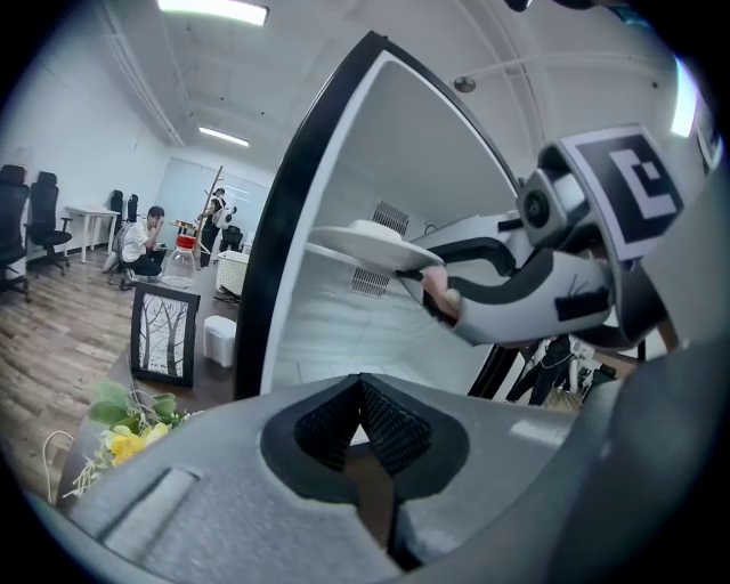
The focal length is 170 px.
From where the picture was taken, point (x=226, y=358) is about 0.270 m away.
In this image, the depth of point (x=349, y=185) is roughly 0.297 m.
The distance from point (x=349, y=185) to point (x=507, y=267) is 0.296 m.
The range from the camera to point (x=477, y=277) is 0.346 m.
